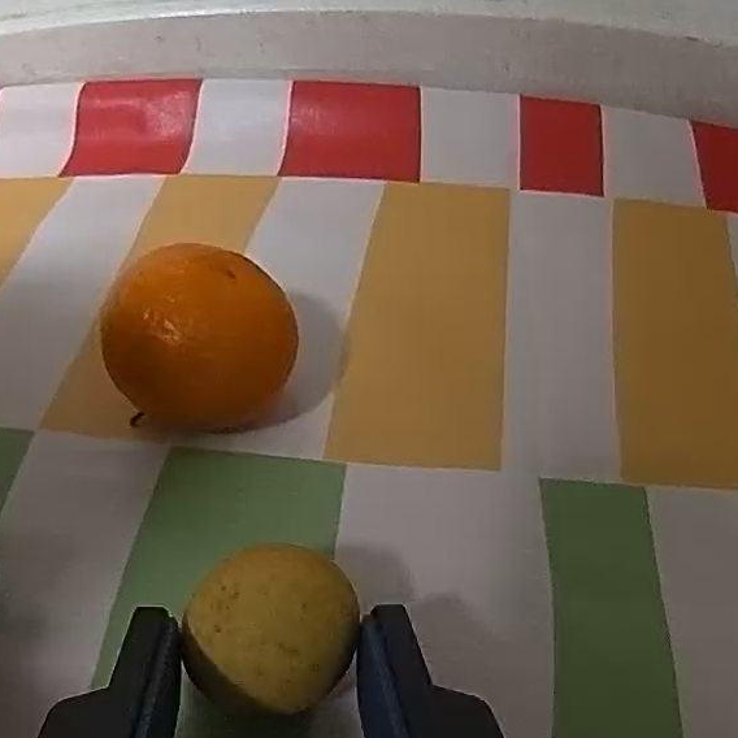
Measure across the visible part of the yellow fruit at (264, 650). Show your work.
Physical size ≈ 2.6 cm
Opposite edges: (253, 711), (286, 543)
Size in the image = √((286 - 253)² + (711 - 543)²) = 171 px
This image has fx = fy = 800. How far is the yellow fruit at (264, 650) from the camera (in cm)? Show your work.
Distance = focal length × physical size / size in the image = 800 × 2.6 / 171 = 12.2 cm
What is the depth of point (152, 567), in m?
0.152
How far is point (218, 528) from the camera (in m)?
0.157
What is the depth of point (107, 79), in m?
0.260
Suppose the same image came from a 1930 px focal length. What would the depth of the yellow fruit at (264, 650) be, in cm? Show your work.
Distance = focal length × physical size / size in the image = 1930 × 2.6 / 171 = 29.3 cm
